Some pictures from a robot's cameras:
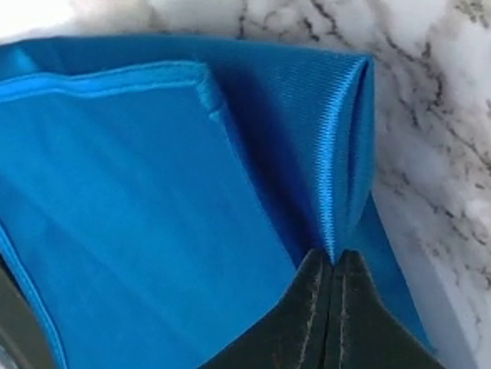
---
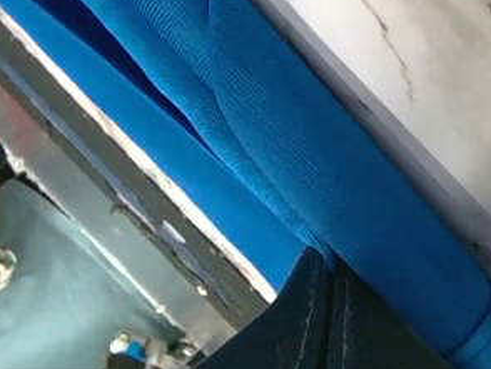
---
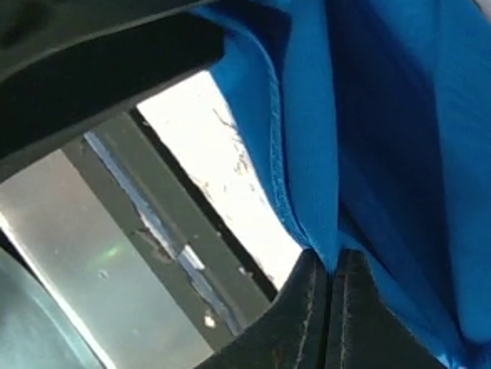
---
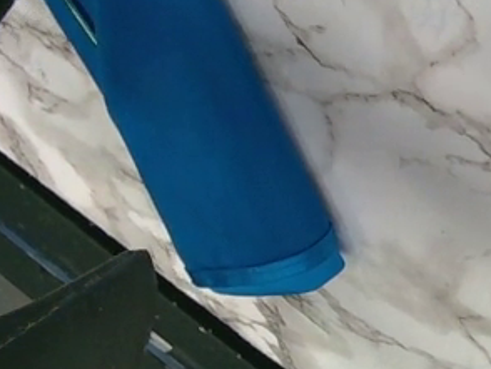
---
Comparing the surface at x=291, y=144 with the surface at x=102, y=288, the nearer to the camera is the surface at x=102, y=288.
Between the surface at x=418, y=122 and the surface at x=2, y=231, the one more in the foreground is the surface at x=418, y=122.
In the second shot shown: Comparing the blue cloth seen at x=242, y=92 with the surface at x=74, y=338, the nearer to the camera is the blue cloth seen at x=242, y=92.
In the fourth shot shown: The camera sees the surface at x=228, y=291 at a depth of 28.1 centimetres.
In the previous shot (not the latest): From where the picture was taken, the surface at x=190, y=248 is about 37.9 centimetres away.
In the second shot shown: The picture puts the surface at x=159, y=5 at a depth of 11.3 centimetres.
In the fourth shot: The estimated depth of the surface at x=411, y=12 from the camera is 18.7 centimetres.
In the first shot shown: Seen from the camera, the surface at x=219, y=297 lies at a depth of 24.8 centimetres.
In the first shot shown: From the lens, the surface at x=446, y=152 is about 16.3 centimetres away.
